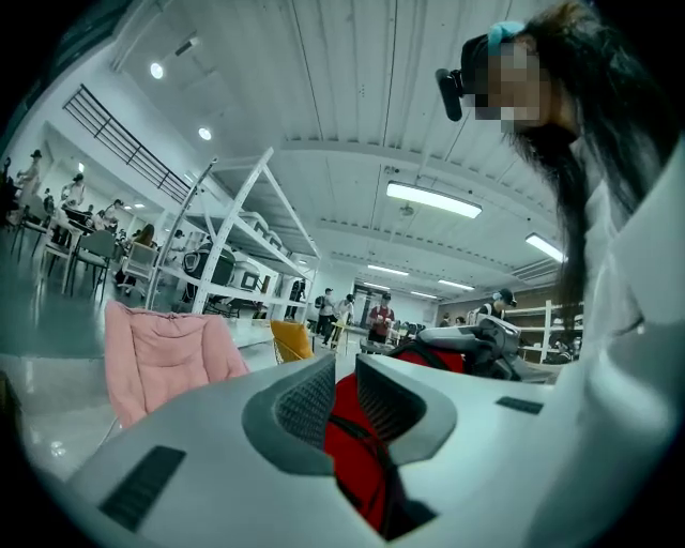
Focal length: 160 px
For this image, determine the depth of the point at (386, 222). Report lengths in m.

Around 2.95 meters.

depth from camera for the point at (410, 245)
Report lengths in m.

Around 3.21 meters.

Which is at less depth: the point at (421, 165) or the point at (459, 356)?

The point at (459, 356).

